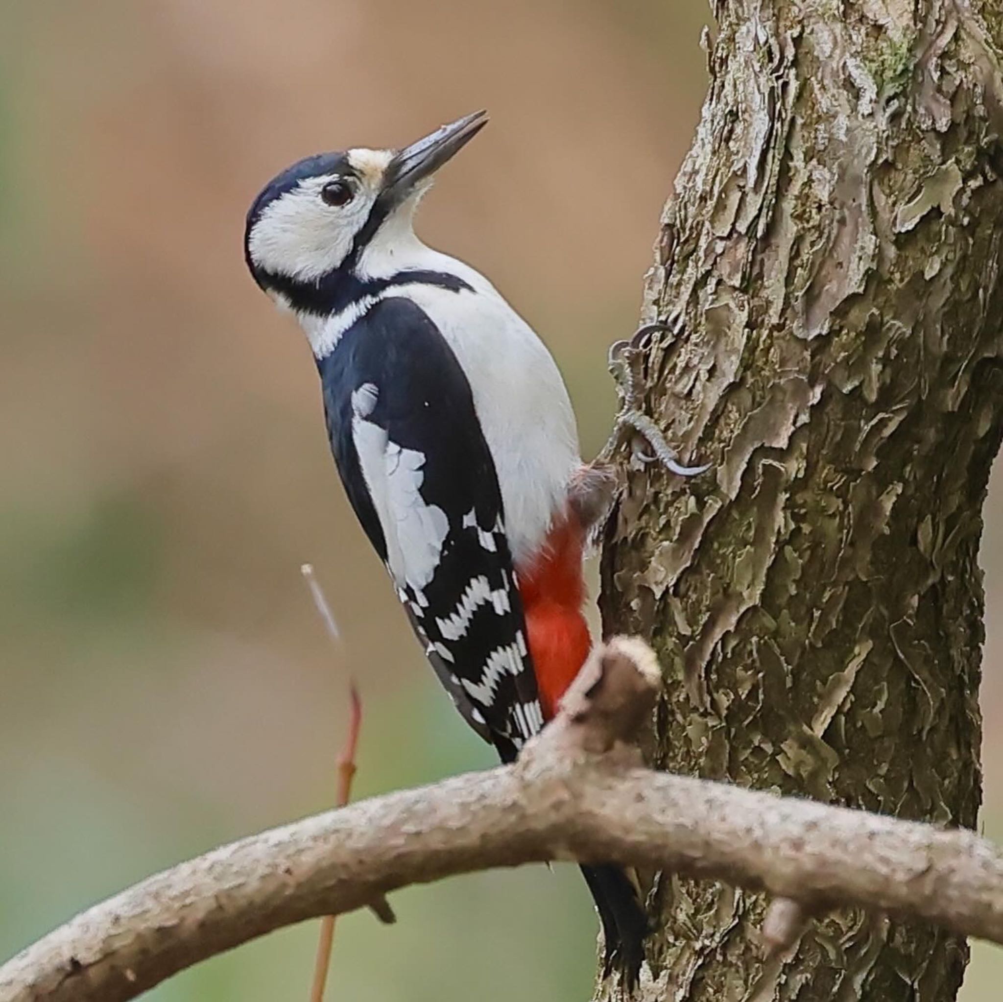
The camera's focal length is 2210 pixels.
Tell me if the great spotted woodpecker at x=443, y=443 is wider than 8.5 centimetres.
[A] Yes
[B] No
B
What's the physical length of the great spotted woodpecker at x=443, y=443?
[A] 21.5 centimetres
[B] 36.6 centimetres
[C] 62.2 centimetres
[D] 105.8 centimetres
A
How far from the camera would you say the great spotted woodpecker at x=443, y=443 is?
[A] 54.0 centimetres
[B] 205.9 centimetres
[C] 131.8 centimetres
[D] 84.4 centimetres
A
